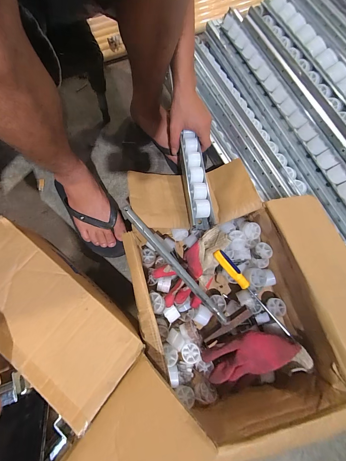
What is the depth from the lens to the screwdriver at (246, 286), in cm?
43.5
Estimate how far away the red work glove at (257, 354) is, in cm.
40.5
